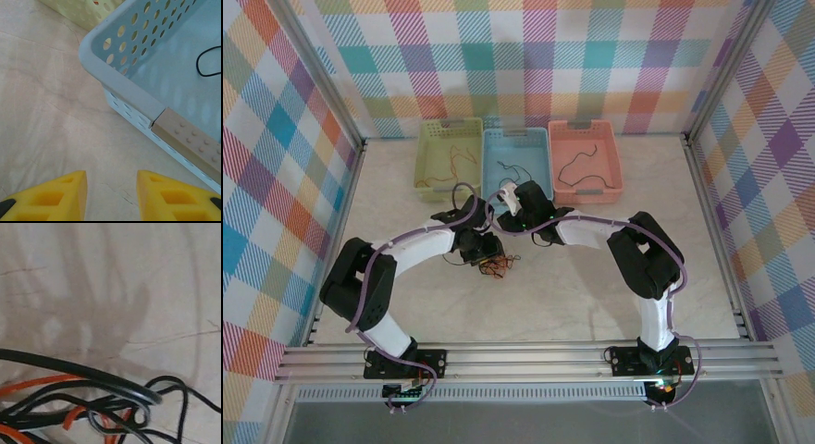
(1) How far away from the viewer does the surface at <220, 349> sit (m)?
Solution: roughly 0.150m
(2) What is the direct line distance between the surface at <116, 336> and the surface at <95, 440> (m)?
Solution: roughly 0.037m
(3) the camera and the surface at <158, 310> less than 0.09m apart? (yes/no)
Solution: no
